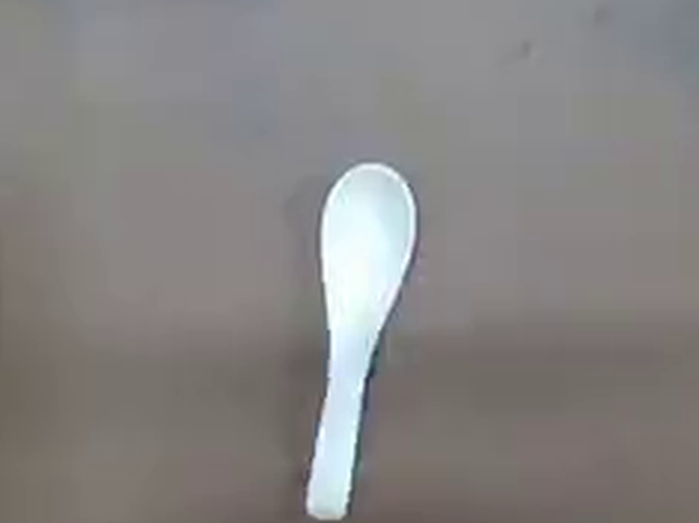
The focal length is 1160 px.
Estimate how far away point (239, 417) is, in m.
0.476
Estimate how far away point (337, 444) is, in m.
0.473
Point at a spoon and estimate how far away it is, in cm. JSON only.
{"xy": [352, 337], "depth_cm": 46.2}
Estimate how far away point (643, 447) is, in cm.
47.3
